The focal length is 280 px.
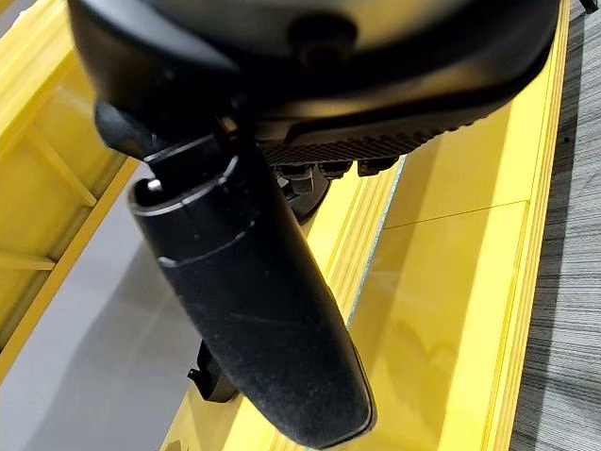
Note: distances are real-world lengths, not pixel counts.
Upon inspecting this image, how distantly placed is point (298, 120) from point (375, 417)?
0.284 feet

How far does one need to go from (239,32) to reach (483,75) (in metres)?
0.044

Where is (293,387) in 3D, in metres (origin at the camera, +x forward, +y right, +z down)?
(0.067, -0.002, 0.038)

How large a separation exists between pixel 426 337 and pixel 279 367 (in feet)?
2.113

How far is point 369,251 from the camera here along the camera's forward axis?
1.260 feet

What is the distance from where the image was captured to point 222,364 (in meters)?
0.065

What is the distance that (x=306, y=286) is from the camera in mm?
63

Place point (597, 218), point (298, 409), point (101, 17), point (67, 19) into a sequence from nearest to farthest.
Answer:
point (101, 17) < point (298, 409) < point (67, 19) < point (597, 218)

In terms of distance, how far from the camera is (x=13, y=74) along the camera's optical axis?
265 millimetres

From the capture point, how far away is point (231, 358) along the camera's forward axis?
2.47 inches

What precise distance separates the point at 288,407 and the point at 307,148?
0.206ft

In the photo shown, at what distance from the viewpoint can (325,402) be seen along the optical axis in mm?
71

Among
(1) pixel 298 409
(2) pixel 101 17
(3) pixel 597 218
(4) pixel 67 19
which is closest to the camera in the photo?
(2) pixel 101 17

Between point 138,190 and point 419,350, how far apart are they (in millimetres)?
676

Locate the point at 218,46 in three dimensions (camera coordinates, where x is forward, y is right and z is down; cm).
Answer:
(4.6, -1.3, -2.8)

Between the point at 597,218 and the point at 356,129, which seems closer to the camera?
the point at 356,129

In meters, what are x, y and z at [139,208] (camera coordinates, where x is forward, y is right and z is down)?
(0.056, -0.032, -0.003)

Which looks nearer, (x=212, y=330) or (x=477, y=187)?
(x=212, y=330)

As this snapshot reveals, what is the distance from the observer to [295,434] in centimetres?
7.4

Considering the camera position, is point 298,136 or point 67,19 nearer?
point 298,136

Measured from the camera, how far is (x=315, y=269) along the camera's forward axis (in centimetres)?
6.8

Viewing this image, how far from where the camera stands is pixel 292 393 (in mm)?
67

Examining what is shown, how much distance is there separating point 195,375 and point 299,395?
0.496 meters
